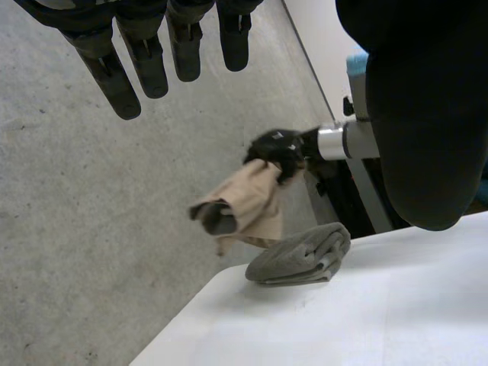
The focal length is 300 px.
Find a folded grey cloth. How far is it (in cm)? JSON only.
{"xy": [303, 255], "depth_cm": 60.4}
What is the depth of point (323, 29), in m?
2.441
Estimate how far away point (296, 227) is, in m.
1.496
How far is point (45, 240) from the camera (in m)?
0.604
